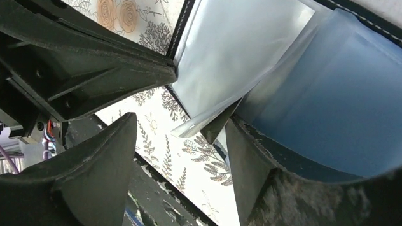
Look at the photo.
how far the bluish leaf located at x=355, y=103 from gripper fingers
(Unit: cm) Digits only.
8.2

